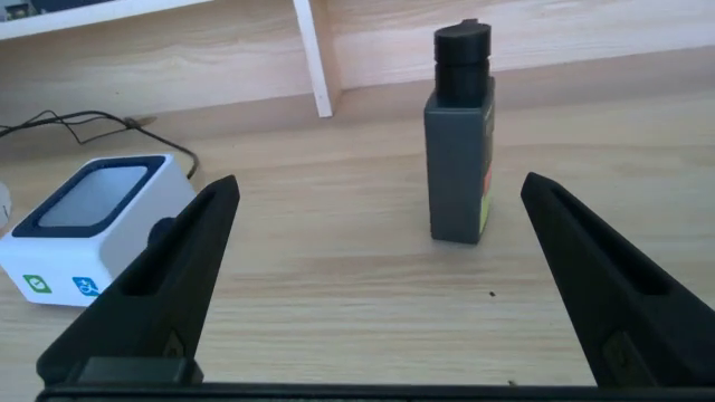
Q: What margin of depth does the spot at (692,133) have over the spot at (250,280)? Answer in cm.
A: The spot at (692,133) sits 5.6 centimeters further back.
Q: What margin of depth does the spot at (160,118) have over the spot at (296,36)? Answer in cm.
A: The spot at (160,118) sits 7.9 centimeters further back.
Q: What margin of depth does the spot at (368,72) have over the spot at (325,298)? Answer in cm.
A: The spot at (368,72) sits 30.9 centimeters further back.
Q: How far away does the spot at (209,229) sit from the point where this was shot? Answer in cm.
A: Around 9.8 centimeters.
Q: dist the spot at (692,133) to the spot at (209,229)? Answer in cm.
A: Around 41.0 centimeters.
